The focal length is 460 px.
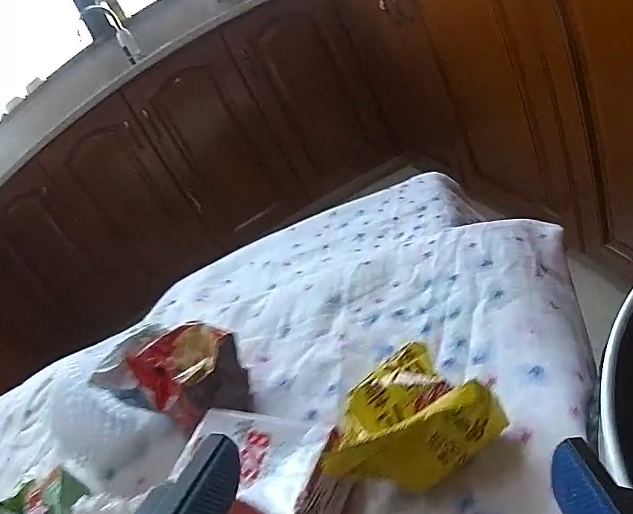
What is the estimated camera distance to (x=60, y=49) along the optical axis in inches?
68.36

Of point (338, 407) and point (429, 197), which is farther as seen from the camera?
point (429, 197)

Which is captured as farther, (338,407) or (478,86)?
(478,86)

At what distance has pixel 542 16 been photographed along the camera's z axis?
548 mm

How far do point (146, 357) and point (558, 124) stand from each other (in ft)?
2.310

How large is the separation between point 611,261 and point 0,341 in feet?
5.377

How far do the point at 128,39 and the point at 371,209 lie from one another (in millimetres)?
1563

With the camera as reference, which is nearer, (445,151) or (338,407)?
(338,407)

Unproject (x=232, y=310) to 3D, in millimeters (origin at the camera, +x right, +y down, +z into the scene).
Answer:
(-66, 40, 355)

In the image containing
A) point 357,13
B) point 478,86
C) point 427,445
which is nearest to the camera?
point 427,445

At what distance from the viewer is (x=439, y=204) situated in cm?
46.6

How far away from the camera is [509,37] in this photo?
660mm

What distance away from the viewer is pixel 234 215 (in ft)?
5.069

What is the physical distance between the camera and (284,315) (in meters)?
0.319

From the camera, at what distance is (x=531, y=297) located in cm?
22.3

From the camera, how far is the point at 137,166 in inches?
55.04

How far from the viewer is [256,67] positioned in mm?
1365

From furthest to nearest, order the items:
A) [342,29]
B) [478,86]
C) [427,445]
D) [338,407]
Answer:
1. [342,29]
2. [478,86]
3. [338,407]
4. [427,445]

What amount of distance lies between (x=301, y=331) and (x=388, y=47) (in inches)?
42.29

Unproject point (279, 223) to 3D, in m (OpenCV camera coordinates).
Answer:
(-0.131, -0.119, 1.597)

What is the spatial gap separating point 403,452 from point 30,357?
5.105ft

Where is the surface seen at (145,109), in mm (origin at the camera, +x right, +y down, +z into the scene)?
(-552, -472, 1337)

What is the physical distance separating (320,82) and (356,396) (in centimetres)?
139.6
